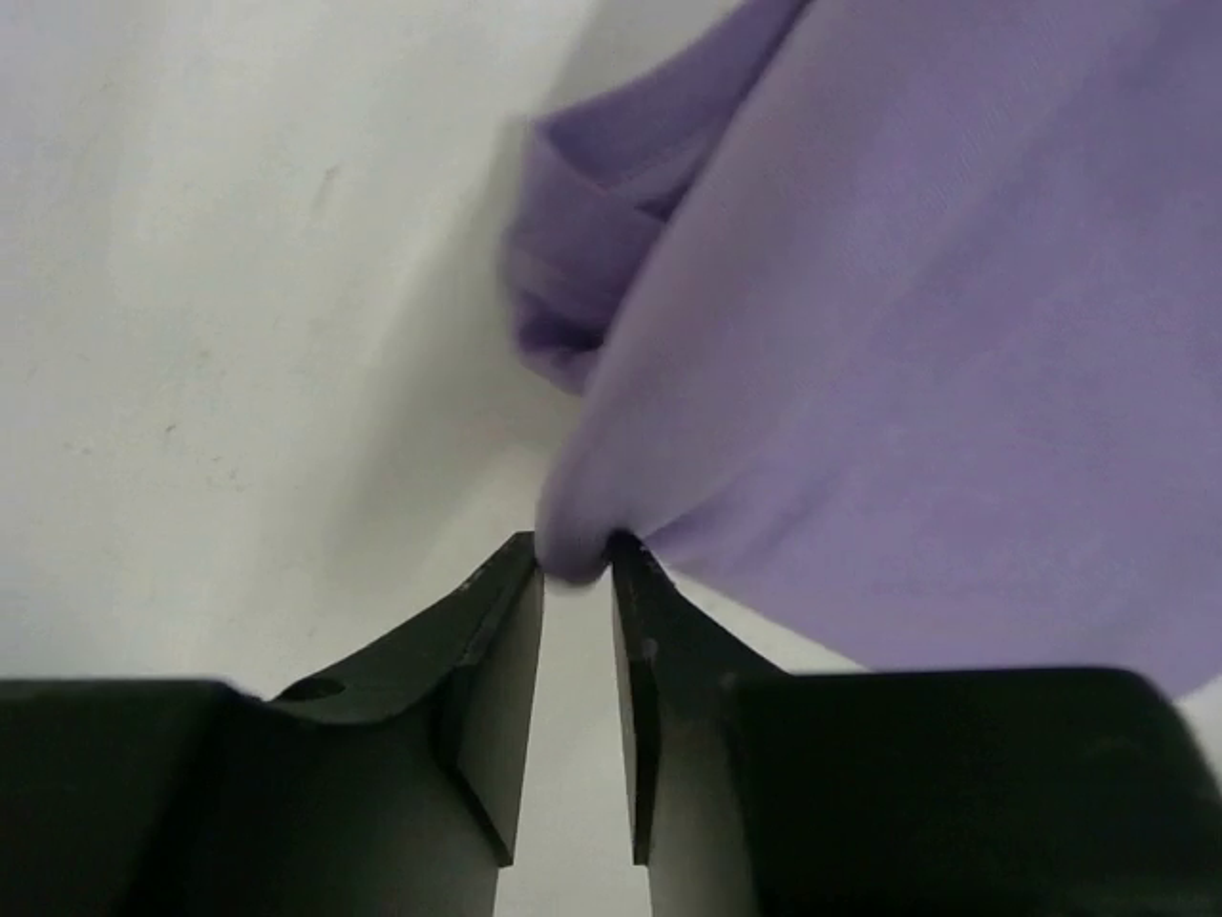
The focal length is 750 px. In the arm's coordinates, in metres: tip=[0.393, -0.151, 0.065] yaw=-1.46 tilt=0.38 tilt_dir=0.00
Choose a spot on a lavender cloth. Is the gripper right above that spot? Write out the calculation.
Lavender cloth: pixel (867, 276)
Spot straight below the gripper: (573, 552)
Error right in the image ~ 0.061 m
Error up in the image ~ 0.049 m
Image right, in the arm's axes = (cos(yaw), sin(yaw)) = (cos(-1.46), sin(-1.46)) = (0.111, -0.994)
Image up, in the arm's axes = (-sin(yaw), cos(yaw)) = (0.994, 0.111)
Move = error right * image right + error up * image up = 0.061 * (0.111, -0.994) + 0.049 * (0.994, 0.111) = (0.055, -0.055) m
New position = tip + move = (0.393, -0.151) + (0.055, -0.055) = (0.448, -0.206) m
Distance to move = sqrt(0.055**2 + (-0.055)**2) = 0.078 m
Lined up (within 0.02 m)? 0.078 >= 0.02, so no
